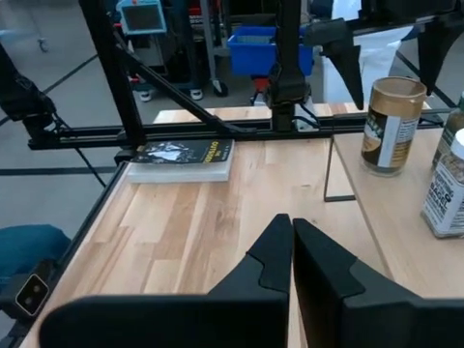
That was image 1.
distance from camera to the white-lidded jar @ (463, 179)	0.25 metres.
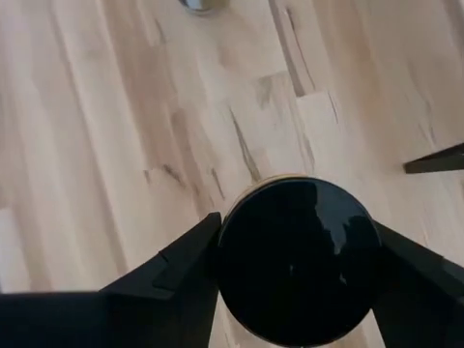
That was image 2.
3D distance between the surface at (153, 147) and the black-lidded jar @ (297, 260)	0.29 metres.
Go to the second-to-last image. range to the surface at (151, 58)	2.73 metres.
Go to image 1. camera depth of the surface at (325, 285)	0.07 metres.
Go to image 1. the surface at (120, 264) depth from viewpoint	0.51 metres.
